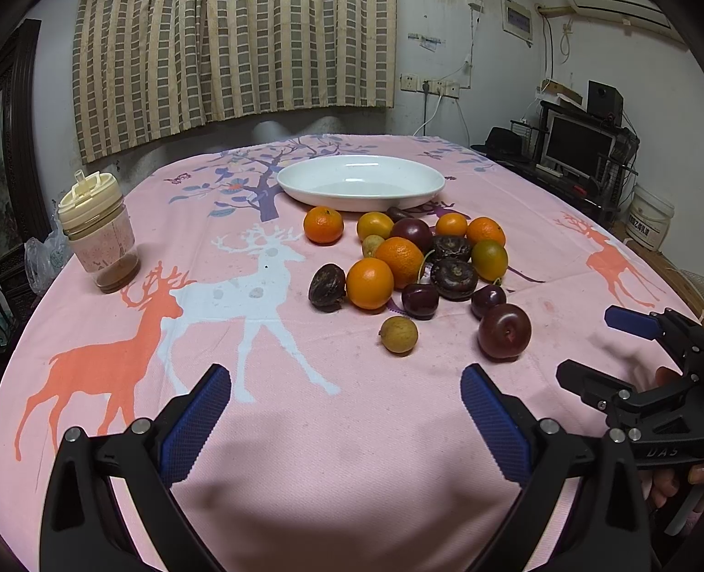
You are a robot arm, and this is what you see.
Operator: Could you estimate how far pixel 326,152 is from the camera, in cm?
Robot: 61.2 cm
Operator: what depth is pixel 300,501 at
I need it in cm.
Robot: 10.7 cm
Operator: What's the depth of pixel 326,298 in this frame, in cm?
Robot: 20.8 cm
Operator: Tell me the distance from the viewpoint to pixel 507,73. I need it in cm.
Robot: 107.2 cm
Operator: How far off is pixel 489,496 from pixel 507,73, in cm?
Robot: 183.3 cm
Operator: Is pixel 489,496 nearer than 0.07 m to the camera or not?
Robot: nope
